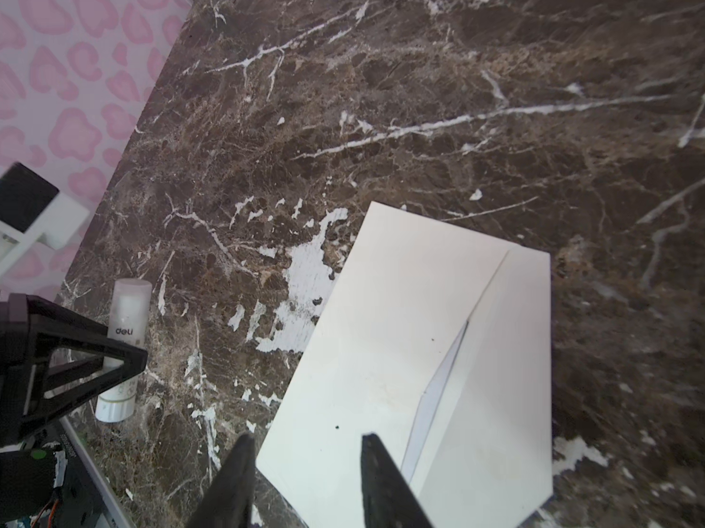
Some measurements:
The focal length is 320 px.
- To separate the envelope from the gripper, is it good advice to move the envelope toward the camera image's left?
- no
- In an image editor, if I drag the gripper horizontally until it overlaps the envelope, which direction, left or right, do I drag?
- right
